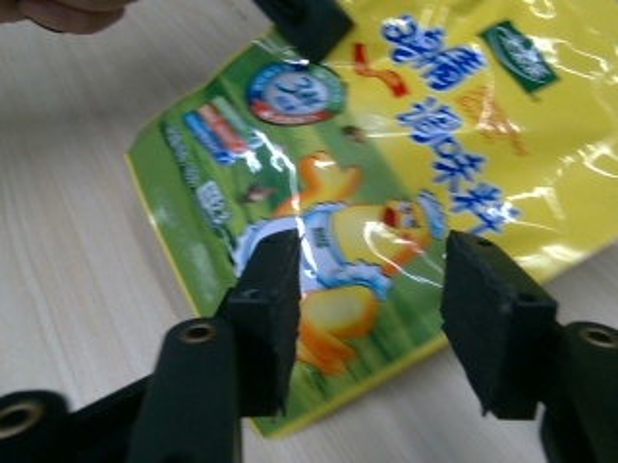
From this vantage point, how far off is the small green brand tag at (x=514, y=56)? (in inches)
6.0 inches.

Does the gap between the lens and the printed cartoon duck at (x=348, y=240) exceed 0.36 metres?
No.

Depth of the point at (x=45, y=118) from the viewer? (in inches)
10.5 inches.

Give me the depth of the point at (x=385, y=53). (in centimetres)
16.4 centimetres.

